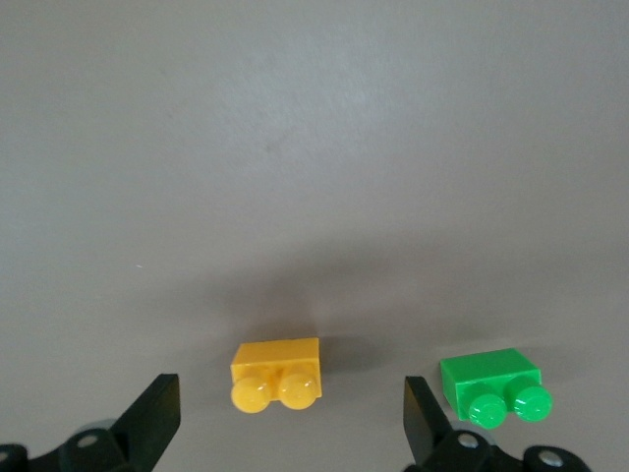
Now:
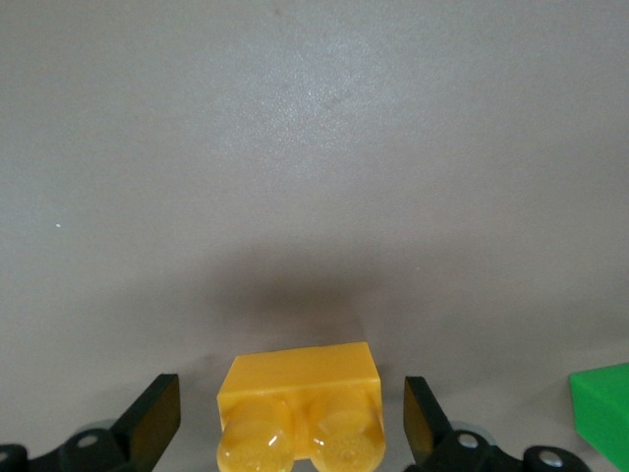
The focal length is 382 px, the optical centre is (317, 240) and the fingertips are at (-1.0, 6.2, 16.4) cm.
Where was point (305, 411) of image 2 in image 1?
[278, 374]
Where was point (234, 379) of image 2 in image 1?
[240, 356]
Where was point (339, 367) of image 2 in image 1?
[299, 352]
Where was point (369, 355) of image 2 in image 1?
[317, 345]
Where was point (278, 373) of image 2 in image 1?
[265, 354]
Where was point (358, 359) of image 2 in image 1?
[310, 347]
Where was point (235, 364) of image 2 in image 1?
[241, 348]
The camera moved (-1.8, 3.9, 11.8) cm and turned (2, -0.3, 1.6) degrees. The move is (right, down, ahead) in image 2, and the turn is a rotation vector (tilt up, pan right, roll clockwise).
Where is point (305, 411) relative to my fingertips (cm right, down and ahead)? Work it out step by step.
In image 1: (278, 374)
Lens distortion: small
Without the rotation = (278, 374) rotated by (-2, 0.3, -1.6) degrees = (284, 390)
Disparity in x = 284 - 305 = -21 px
Pixels from centre = 284 - 317 = -33 px
Depth = (focal length * move right - pixels from centre * move ahead) / disparity = (382 * (-1.8) - (-33) * 11.8) / (-21) = (-687.6 - (-389.4)) / (-21) = -298.2 / (-21) = 14.2 cm
Right of the camera = (x - centre x) * depth / focal length = (305 - 317) * 14.2 / 382 = -0.4 cm
Down from the camera = (y - centre y) * depth / focal length = (411 - 240) * 14.2 / 382 = 6.4 cm
From the fingertips = (right, down, depth) - fingertips = (-0.4, 6.4, 14.2) - (-1.0, 6.2, 16.4) = (0.6, 0.2, -2.2) cm
Would the fingertips close on that exact spot? yes
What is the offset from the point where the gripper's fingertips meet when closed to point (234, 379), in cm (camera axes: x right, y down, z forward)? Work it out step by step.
In image 1: (240, 356)
Lens distortion: small
Without the rotation = (240, 356) rotated by (-2, 0.3, -1.6) degrees = (245, 373)
Disparity in x = 245 - 234 = 11 px
Pixels from centre = 245 - 317 = -72 px
Depth = (focal length * move right - pixels from centre * move ahead) / disparity = (382 * (-1.8) - (-72) * 11.8) / 11 = (-687.6 - (-849.6)) / 11 = 162 / 11 = 14.7 cm
Right of the camera = (x - centre x) * depth / focal length = (234 - 317) * 14.7 / 382 = -3.2 cm
Down from the camera = (y - centre y) * depth / focal length = (379 - 240) * 14.7 / 382 = 5.3 cm
From the fingertips = (right, down, depth) - fingertips = (-3.2, 5.3, 14.7) - (-1.0, 6.2, 16.4) = (-2.2, -0.9, -1.7) cm
Would the fingertips close on that exact spot? maybe
